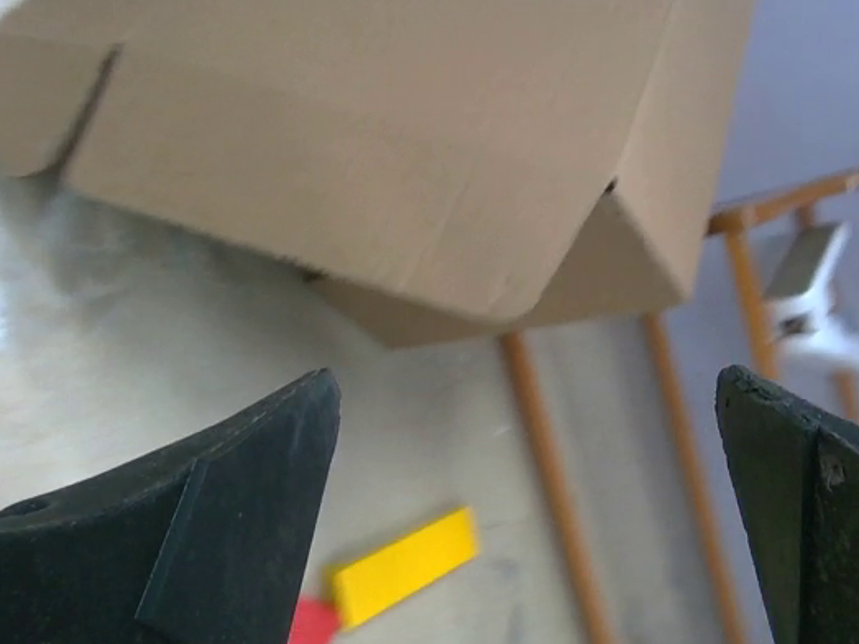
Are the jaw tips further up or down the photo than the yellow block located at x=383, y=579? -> The jaw tips are further up in the photo.
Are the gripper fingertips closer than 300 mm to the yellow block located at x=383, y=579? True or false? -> true
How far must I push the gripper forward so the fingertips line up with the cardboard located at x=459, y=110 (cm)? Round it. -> Around 10 cm forward.
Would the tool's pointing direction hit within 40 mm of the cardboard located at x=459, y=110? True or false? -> true
